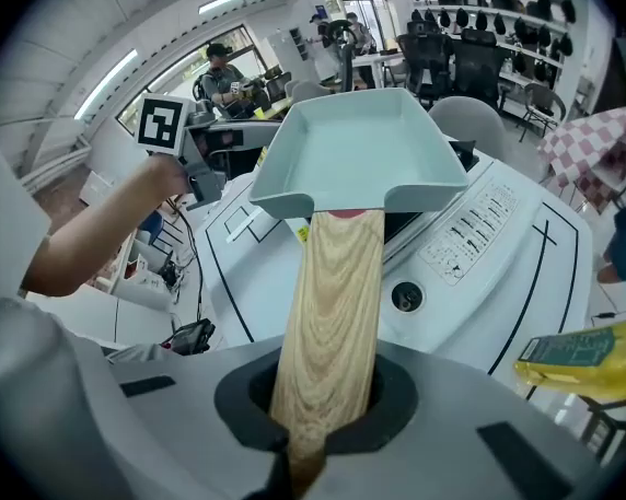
[INFO] pixel (224, 144) distance to camera (cm): 17.0
[INFO] pixel (193, 220) depth (from camera) (cm): 235.1
[INFO] pixel (430, 220) → pixel (419, 294) length (cm): 6.9
